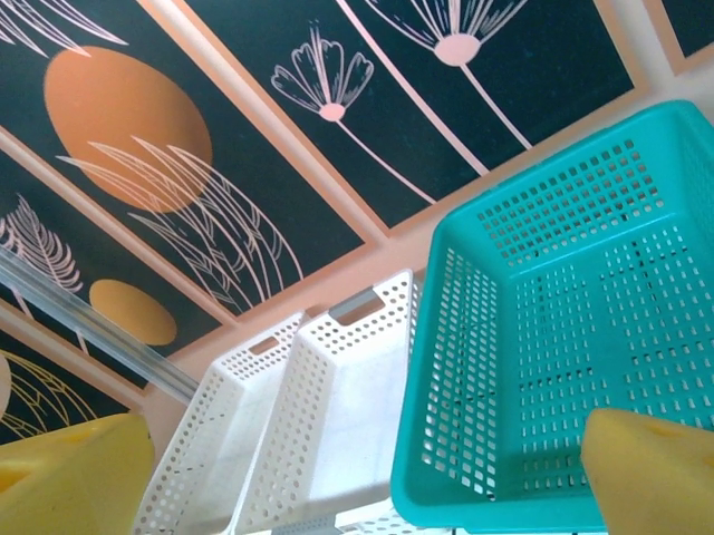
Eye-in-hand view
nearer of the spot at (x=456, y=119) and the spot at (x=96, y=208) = spot at (x=456, y=119)
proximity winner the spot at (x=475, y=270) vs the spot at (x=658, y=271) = spot at (x=658, y=271)
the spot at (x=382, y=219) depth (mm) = 583
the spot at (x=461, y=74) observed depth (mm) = 448
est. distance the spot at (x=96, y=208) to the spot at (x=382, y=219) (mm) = 446
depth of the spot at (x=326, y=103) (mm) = 496
